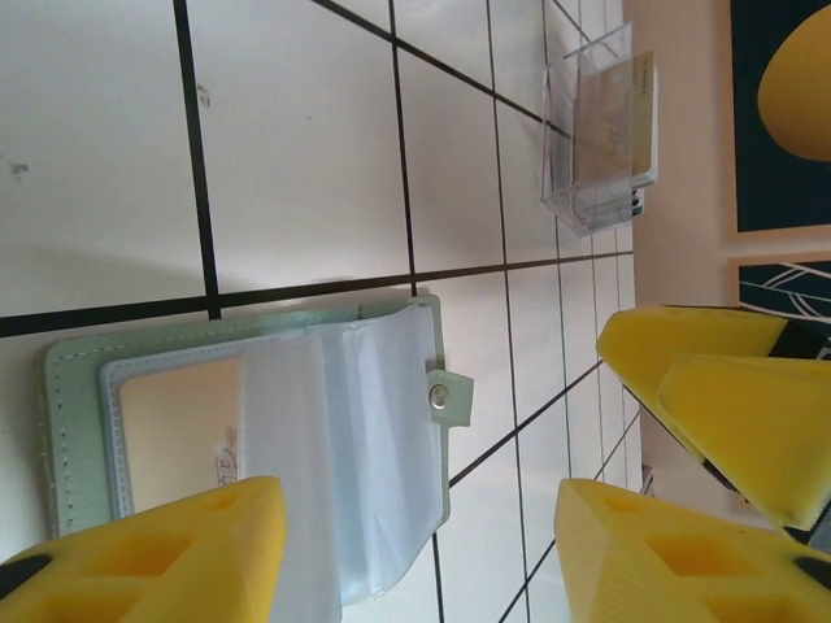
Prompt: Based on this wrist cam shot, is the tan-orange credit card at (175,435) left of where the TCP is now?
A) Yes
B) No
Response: A) Yes

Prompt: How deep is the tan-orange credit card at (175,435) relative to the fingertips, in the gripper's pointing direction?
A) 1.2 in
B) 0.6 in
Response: A) 1.2 in

